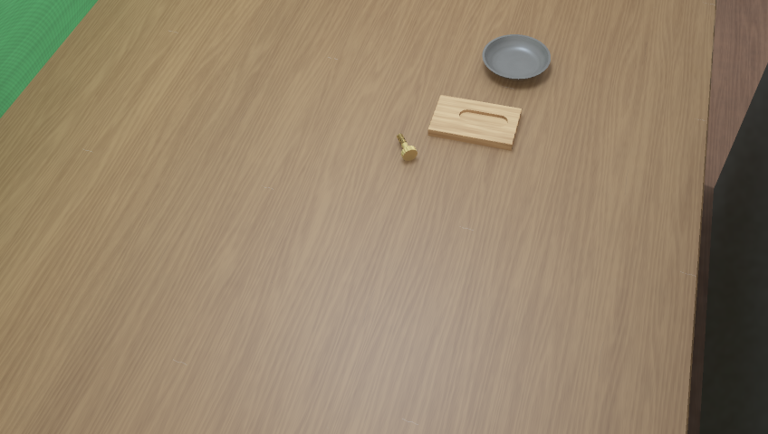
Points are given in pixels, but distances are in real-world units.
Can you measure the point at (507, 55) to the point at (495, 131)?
6.0 inches.
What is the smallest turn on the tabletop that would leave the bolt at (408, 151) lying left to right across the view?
69 deg.
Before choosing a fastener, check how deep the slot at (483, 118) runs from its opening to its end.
0.2 inches.
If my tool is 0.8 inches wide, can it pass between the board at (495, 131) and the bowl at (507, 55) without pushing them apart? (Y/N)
Y.
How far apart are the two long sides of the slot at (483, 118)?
0.8 inches.
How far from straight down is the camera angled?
39 deg.
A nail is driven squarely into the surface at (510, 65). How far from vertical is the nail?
0 deg.
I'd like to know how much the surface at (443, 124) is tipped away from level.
0 deg.
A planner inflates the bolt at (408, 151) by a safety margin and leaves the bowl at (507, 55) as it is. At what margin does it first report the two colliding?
6.2 inches.
